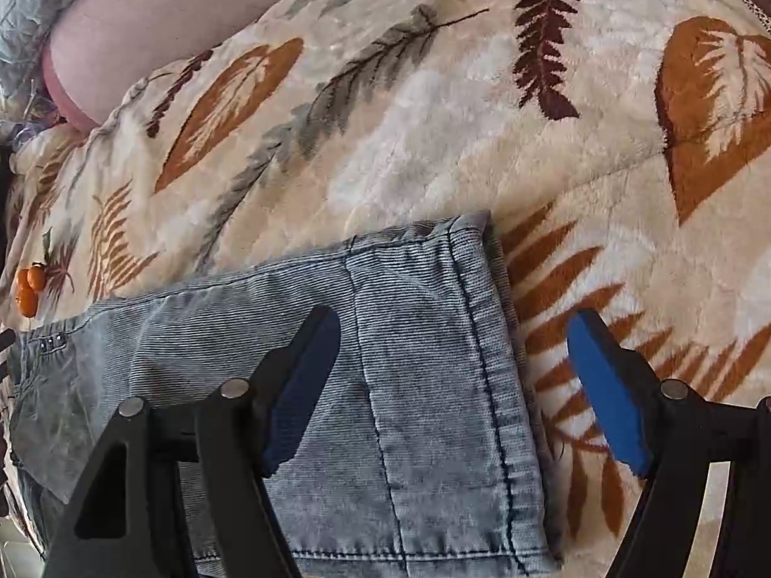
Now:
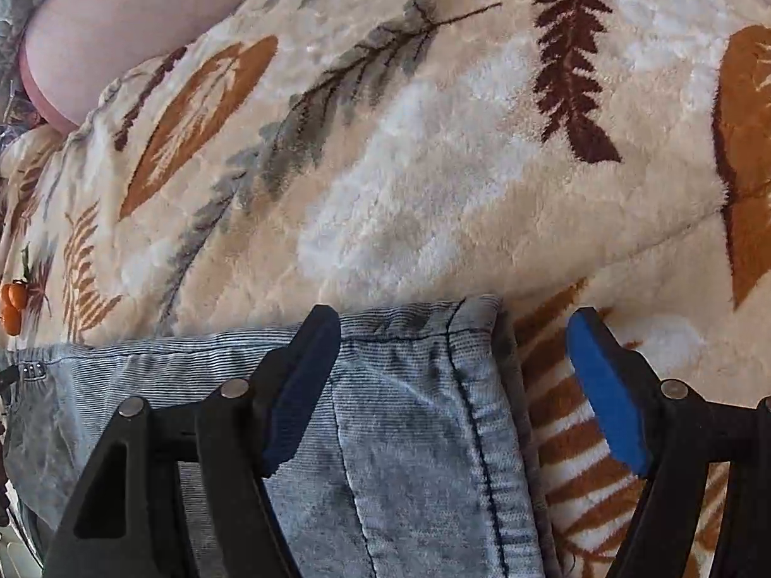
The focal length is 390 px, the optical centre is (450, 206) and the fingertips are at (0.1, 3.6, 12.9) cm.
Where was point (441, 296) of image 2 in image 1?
[443, 216]
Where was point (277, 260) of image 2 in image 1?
[310, 204]
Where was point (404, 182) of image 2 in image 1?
[415, 138]
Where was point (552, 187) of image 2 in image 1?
[526, 138]
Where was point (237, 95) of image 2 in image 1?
[269, 85]
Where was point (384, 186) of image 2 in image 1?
[399, 142]
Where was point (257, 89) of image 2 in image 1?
[287, 79]
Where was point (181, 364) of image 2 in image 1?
[219, 293]
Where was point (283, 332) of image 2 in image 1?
[315, 255]
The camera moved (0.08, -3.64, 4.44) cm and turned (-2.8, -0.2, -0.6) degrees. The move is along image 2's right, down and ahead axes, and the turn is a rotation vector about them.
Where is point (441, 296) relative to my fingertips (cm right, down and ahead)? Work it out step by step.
Same point in image 1: (443, 216)
Lens distortion: small
Corrected for the turn = (443, 216) rotated by (2.8, 0.2, 0.6) degrees = (444, 197)
Shift in y = 197 - 296 = -99 px
Pixels from centre = 197 - 206 = -9 px
Depth = (focal length · move down - pixels from centre · move ahead) / shift = (390 · (-3.64) - (-9) · 4.44) / (-99) = (-1419.6 - (-39.96)) / (-99) = -1379.64 / (-99) = 13.9 cm
Right of the camera = (x - centre x) · depth / focal length = (441 - 450) · 13.9 / 390 = -0.3 cm
Down from the camera = (y - centre y) · depth / focal length = (296 - 206) · 13.9 / 390 = 3.2 cm
Offset = (right, down, depth) - fingertips = (-0.3, 3.2, 13.9) - (0.1, 3.6, 12.9) = (-0.4, -0.4, 1.0) cm
Between the fingers? maybe
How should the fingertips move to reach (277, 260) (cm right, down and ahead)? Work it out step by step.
Same point in image 1: (310, 204)
Lens distortion: small
Corrected for the turn = (310, 204) rotated by (2.8, 0.2, 0.6) degrees = (311, 183)
Shift in y = 183 - 260 = -77 px
Pixels from centre = 183 - 206 = -23 px
Depth = (focal length · move down - pixels from centre · move ahead) / shift = (390 · (-3.64) - (-23) · 4.44) / (-77) = (-1419.6 - (-102.12)) / (-77) = -1317.48 / (-77) = 17.1 cm
Right of the camera ≈ -8.2 cm
Down from the camera ≈ 2.6 cm
Offset = (right, down, depth) - fingertips = (-8.2, 2.6, 17.1) - (0.1, 3.6, 12.9) = (-8.3, -1.0, 4.2) cm
Between the fingers? no
